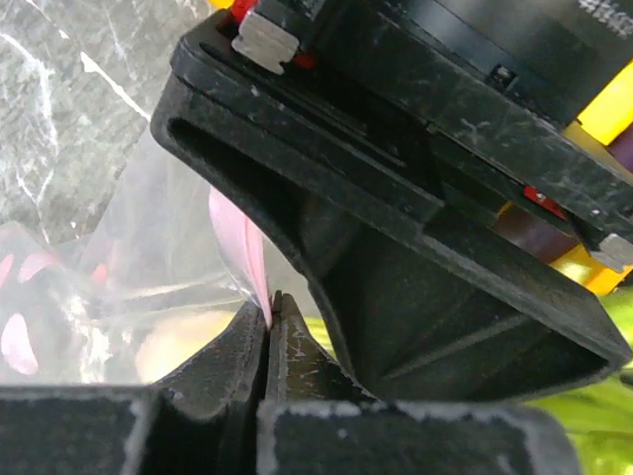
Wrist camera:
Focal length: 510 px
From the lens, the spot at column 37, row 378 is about 366 mm away.
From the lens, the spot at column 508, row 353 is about 116 mm away.
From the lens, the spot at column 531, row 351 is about 115 mm away.
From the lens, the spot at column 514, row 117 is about 90 mm away.
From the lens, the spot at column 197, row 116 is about 83 mm away.
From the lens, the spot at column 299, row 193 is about 99 mm away.
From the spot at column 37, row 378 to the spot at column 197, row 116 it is 363 mm.
